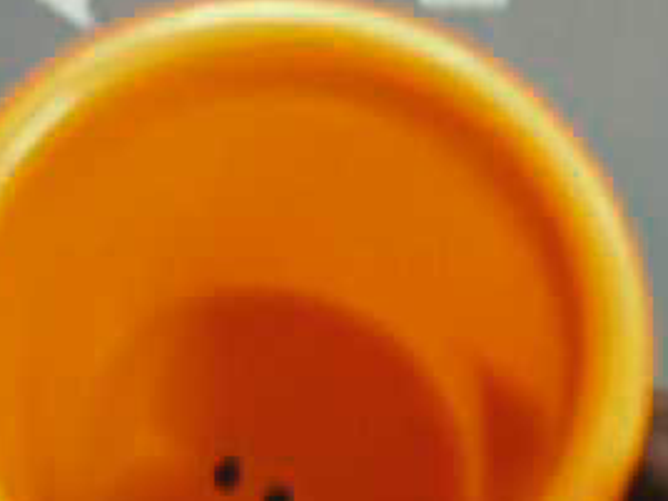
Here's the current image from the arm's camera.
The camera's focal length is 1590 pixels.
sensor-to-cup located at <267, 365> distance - 171 mm.
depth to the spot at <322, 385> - 171 mm.
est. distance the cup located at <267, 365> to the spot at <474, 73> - 47 mm.
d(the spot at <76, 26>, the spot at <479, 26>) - 51 mm.
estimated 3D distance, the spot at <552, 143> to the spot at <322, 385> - 46 mm.
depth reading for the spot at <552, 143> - 137 mm.
